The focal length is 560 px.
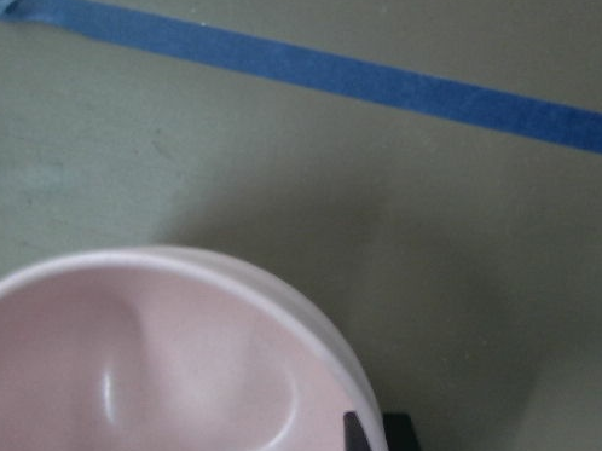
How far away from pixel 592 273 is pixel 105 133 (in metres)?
0.145

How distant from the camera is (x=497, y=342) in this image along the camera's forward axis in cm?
16.3

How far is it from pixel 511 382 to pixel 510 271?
3.6cm

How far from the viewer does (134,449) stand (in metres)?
0.181

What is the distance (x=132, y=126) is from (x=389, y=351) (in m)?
0.102

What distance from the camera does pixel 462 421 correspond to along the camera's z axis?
0.172 meters

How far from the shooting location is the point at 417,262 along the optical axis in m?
0.161

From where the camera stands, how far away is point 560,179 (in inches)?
5.79

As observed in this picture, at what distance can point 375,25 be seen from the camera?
0.147 metres

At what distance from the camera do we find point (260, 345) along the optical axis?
17.7 centimetres

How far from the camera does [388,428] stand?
143 millimetres

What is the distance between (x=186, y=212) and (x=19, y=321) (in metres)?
0.054

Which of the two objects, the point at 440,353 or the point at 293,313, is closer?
the point at 293,313

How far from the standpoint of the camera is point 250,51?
0.507ft

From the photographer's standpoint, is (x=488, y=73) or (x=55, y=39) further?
(x=55, y=39)

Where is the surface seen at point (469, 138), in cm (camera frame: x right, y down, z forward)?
(4.5, -2.3, 14.9)

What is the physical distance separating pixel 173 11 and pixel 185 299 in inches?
3.26

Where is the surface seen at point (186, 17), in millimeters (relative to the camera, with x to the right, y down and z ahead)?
(-31, -56, 156)

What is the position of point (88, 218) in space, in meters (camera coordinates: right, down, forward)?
(-0.066, -0.002, 0.179)

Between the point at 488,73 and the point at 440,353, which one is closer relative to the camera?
the point at 488,73

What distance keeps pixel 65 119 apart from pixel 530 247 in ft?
0.457
